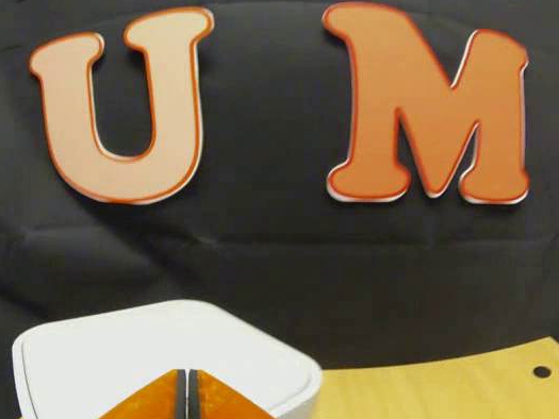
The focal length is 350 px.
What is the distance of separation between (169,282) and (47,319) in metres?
0.286

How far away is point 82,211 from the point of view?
473 millimetres

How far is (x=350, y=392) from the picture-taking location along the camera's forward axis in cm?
53.8

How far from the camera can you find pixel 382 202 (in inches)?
19.20

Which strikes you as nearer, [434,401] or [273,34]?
[273,34]

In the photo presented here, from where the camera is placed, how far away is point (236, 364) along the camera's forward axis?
0.798 ft

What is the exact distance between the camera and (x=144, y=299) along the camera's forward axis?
0.520 metres

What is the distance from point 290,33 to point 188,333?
0.462m

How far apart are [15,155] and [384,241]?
0.637 metres

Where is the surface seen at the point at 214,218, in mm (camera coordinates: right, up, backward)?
(-93, -15, -479)

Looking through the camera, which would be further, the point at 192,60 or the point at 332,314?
the point at 332,314

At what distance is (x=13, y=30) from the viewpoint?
0.403m

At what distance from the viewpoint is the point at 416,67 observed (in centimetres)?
44.5

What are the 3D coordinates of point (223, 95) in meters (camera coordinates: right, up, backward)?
(-0.072, 0.184, -0.449)

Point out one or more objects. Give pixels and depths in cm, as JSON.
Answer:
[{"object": "white desktop bin", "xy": [99, 356], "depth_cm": 21.4}]

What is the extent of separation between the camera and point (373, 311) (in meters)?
0.534

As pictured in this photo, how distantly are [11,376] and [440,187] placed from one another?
0.933 m
